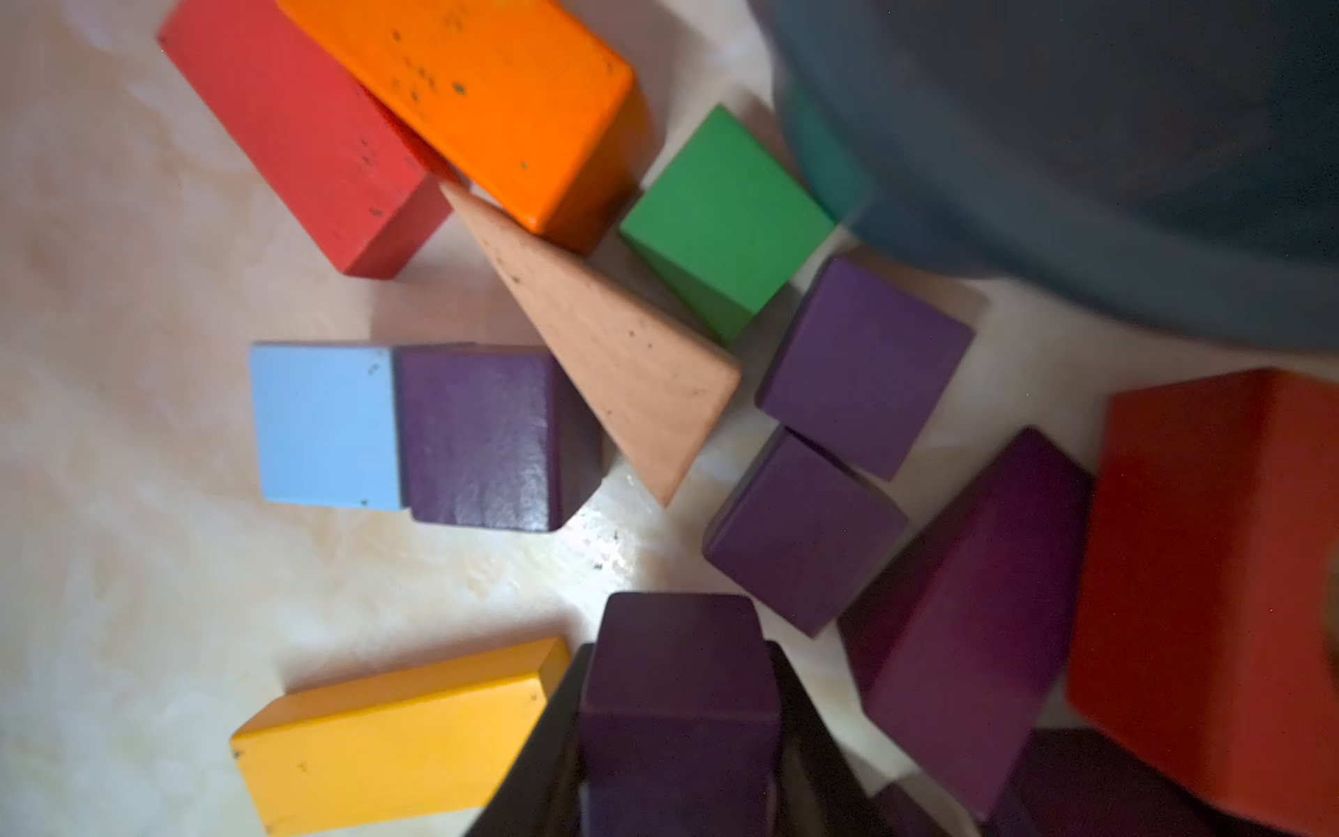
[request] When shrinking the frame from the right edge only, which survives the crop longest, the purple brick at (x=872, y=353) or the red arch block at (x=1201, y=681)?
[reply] The purple brick.
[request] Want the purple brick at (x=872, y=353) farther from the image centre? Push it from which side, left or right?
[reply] Left.
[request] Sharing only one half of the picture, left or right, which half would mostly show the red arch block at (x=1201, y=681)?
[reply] Right.
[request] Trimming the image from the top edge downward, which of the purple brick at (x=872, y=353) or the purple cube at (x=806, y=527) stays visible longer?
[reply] The purple cube.
